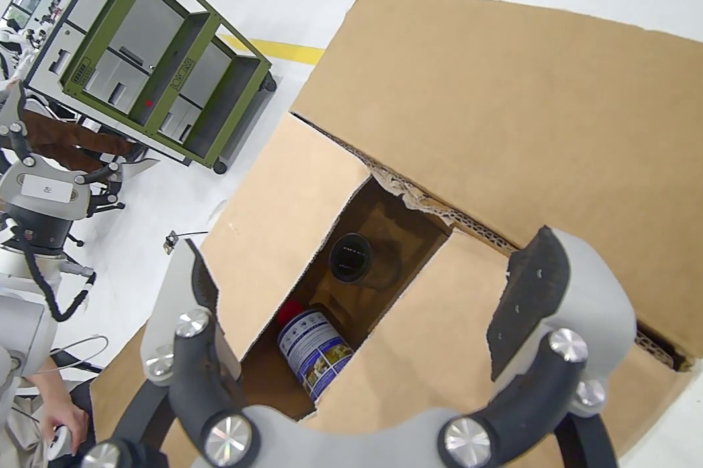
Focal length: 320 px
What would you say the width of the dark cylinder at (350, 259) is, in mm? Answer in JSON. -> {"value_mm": 48}
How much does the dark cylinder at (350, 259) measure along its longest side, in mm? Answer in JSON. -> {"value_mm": 81}
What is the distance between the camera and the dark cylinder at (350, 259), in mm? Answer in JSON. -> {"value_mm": 332}
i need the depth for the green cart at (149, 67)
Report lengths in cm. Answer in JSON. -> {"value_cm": 151.0}
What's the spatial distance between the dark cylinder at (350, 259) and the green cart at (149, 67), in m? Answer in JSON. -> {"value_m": 1.748}
